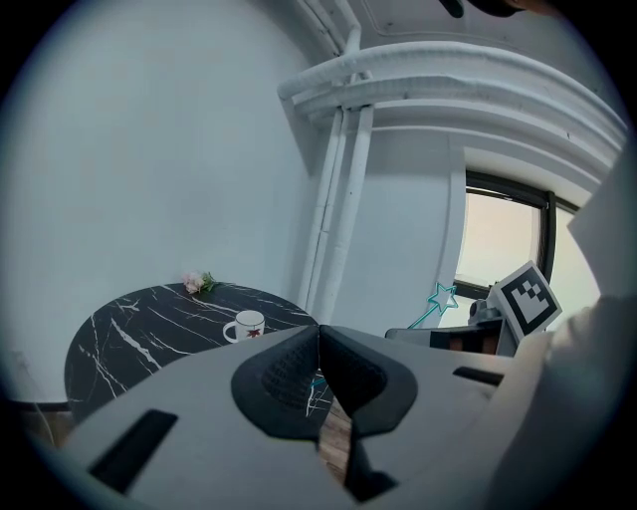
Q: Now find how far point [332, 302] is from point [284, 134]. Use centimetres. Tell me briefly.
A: The straight-line distance between point [284, 134] and point [332, 302] is 123 cm.
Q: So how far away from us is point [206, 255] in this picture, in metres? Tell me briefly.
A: Point [206, 255] sits 0.70 m from the camera.
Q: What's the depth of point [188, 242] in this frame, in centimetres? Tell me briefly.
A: Point [188, 242] sits 61 cm from the camera.
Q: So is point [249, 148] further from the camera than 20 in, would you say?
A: Yes
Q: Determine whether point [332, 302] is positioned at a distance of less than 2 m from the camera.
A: Yes
